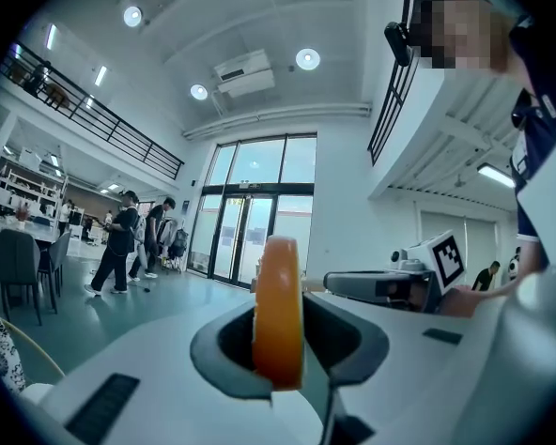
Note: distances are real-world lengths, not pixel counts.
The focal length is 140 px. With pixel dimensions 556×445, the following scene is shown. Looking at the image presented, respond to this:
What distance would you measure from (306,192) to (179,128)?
5.287m

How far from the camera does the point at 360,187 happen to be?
2.796 metres

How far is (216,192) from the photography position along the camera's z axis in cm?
411.7

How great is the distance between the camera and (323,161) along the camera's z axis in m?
3.174

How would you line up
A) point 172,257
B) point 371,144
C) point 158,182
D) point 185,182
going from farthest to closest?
point 185,182
point 158,182
point 172,257
point 371,144

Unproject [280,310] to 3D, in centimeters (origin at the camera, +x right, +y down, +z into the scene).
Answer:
(0.1, 6.5, 9.5)

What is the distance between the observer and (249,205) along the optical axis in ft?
12.276

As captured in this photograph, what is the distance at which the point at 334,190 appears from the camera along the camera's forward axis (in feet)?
9.687

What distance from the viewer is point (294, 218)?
10.998ft

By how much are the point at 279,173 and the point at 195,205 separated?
2.778 metres

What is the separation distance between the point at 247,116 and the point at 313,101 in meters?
2.017

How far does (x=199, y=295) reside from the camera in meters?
2.431

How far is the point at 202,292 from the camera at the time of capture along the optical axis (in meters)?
2.590

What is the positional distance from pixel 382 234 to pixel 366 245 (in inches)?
16.46

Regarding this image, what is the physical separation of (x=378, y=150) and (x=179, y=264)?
219.88 inches

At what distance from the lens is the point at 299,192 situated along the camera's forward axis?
3401 millimetres

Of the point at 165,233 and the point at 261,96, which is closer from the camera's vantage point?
the point at 165,233

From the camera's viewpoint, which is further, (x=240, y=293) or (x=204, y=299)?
(x=240, y=293)

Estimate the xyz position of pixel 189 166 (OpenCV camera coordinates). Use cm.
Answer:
(-318.5, -201.0, 445.9)

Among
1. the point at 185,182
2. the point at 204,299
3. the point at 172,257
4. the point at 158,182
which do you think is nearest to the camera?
the point at 204,299

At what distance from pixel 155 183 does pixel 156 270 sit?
2604mm

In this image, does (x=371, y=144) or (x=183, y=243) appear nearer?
(x=371, y=144)

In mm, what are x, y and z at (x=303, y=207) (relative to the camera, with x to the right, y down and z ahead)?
(618, -351, 3350)
